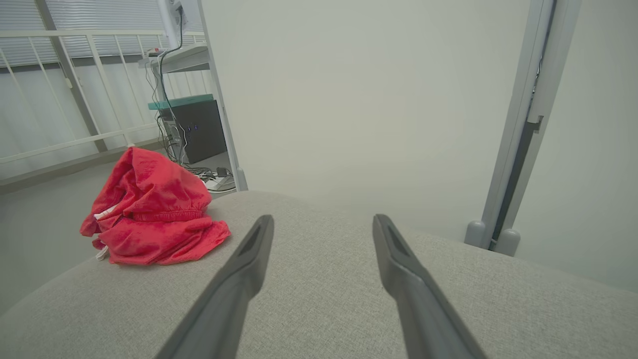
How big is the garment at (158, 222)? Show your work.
Physical span ≈ 16.4 cm
Endpoints: (133, 264), (189, 172)
Span in pixels = √((189 − 133)² + (264 − 172)²) = 108 px
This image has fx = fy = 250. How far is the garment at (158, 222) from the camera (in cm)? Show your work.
Distance from the camera = focal length × physical span / span in pixels = 250 × 16.4 / 108 = 38.0 cm
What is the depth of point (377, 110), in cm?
66.1
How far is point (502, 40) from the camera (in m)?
0.455
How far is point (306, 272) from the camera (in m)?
0.318
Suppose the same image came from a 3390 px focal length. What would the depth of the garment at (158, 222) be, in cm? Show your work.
Distance from the camera = focal length × physical span / span in pixels = 3390 × 16.4 / 108 = 514.8 cm
